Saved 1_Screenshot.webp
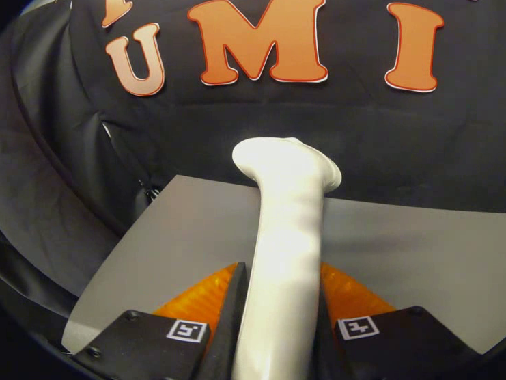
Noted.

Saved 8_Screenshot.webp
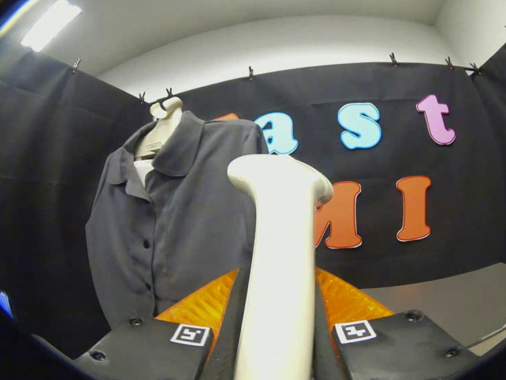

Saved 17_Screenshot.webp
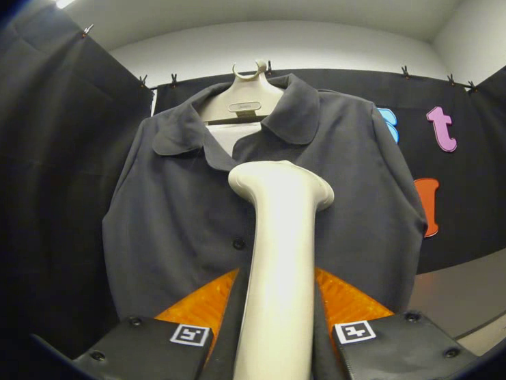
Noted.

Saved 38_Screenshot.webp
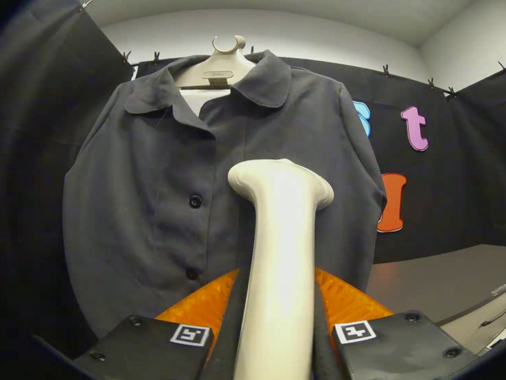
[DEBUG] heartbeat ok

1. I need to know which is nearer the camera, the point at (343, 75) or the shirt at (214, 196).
shirt at (214, 196)
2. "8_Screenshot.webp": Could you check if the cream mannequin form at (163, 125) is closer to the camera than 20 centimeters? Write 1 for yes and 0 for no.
0
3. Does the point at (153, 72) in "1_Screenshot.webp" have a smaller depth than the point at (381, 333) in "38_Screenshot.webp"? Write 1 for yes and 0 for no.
0
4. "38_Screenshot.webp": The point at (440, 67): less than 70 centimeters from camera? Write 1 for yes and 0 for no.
0
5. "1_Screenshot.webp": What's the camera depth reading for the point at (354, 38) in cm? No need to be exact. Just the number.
42
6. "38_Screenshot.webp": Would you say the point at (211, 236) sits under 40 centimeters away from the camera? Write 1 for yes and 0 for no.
1
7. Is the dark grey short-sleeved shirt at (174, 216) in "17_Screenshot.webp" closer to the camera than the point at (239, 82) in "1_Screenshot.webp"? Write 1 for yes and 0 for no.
1
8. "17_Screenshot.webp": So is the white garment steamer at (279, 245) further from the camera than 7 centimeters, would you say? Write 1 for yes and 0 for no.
1
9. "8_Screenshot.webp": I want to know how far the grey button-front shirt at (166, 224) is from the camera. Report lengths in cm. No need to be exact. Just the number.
37
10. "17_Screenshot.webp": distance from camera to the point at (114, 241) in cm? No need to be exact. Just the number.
28
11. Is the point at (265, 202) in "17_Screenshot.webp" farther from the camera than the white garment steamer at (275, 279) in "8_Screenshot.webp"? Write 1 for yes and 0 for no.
1
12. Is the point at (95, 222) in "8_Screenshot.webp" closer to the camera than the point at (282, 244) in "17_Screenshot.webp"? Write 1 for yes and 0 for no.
0
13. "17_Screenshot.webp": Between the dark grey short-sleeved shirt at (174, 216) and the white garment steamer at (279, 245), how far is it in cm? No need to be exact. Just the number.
22
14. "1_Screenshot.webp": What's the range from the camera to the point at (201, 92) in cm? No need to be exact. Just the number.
70
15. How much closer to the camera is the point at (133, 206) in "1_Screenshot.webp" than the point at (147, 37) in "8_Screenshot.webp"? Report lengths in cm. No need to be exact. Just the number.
85
